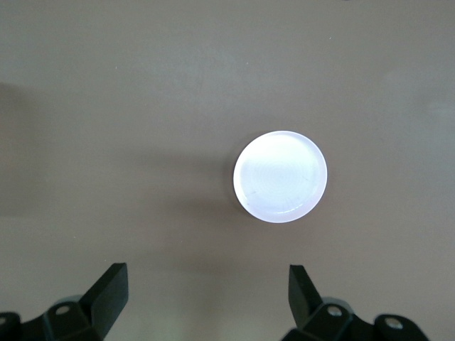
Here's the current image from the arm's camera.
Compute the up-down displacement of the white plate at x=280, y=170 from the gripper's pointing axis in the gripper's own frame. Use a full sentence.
In the gripper's frame, the white plate's up/down displacement from the approach line is 0.6 inches up.
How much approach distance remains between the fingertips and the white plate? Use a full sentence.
In the pointing direction, the distance still to close between the jaws and the white plate is 15.3 inches.
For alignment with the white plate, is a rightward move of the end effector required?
Yep.
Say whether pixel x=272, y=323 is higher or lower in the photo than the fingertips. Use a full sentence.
Pixel x=272, y=323 is lower in the photo.
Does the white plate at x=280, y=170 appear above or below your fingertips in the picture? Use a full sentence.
The white plate at x=280, y=170 appears above the fingertips in the picture.
